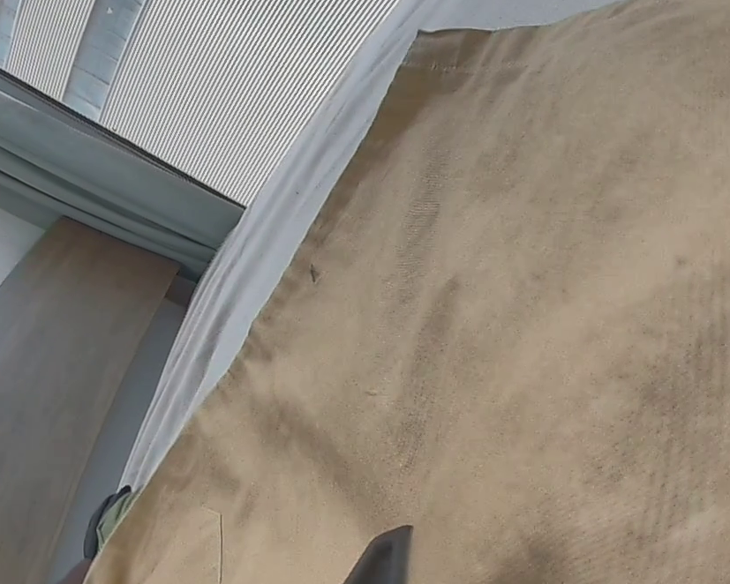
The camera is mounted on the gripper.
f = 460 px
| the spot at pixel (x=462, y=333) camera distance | 12.3 cm |
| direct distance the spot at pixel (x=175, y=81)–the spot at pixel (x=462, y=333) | 124.1 cm |
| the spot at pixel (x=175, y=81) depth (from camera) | 109.9 cm |
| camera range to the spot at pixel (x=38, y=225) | 122.7 cm |
